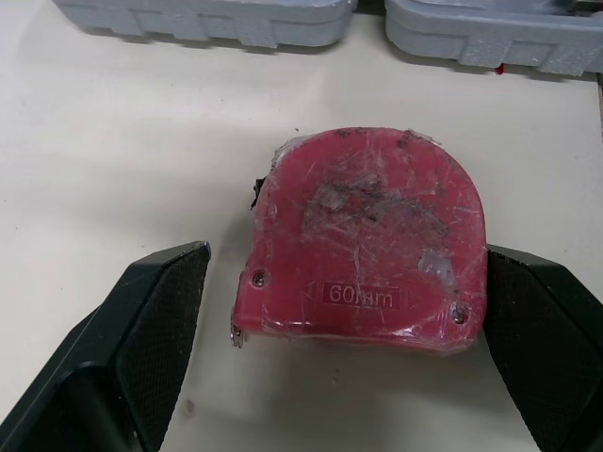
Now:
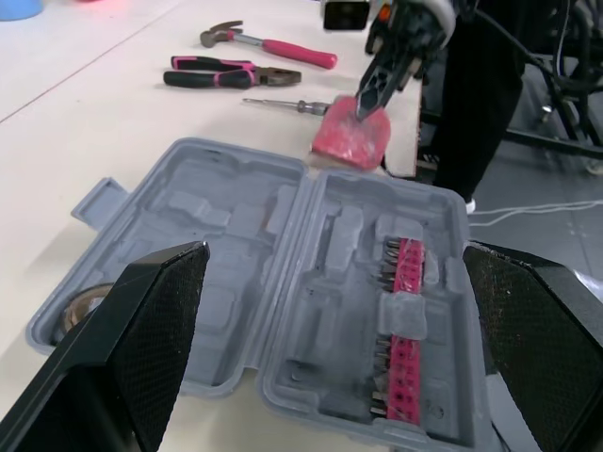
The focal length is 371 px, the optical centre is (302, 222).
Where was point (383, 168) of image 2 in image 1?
out of view
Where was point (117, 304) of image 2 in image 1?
on the gripper
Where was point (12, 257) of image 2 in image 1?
out of view
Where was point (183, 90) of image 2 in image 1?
out of view
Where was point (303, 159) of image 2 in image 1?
out of view
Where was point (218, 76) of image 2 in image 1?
out of view
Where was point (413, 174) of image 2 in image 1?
out of view
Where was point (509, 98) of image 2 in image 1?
out of view
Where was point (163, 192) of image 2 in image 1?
out of view
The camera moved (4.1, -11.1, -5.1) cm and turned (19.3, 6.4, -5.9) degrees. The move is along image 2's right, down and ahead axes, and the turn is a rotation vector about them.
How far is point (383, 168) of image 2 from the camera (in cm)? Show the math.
Same point in image 1: out of view, so can't triangulate
Depth ≈ 34.6 cm
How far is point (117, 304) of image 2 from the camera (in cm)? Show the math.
Same point in image 1: it moves with the camera, so can't triangulate
Depth ≈ 6.4 cm
